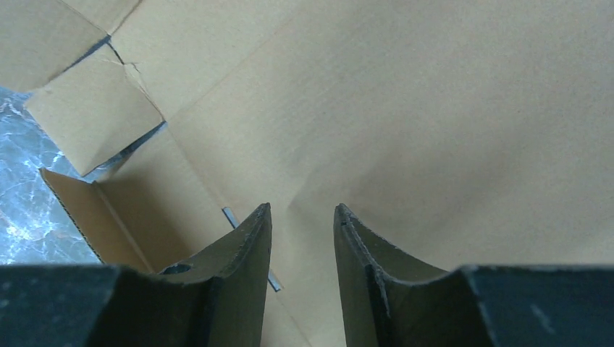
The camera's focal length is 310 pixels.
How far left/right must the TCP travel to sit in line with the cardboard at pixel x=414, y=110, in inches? 2.2 to the right
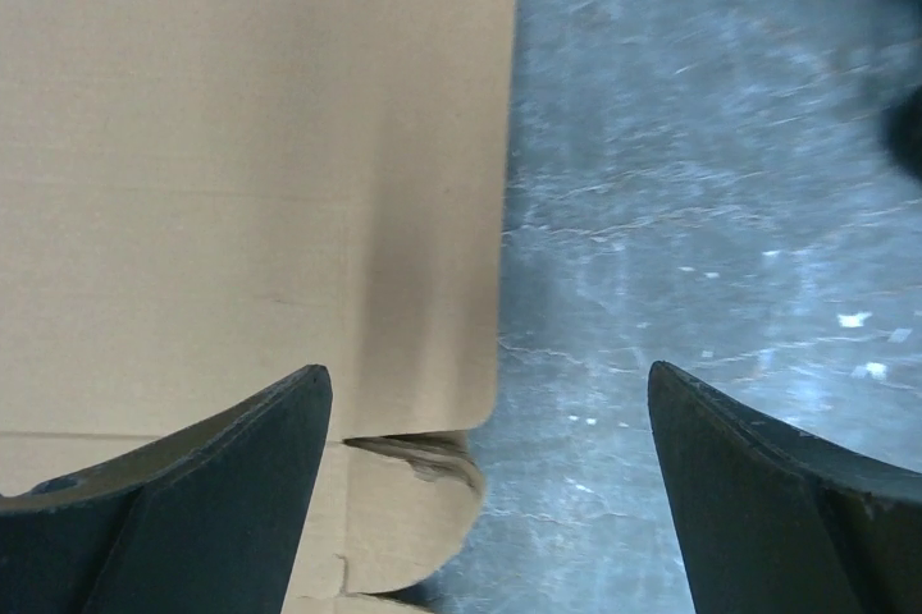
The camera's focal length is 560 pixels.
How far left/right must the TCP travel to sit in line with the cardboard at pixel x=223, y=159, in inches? 3.7 to the left
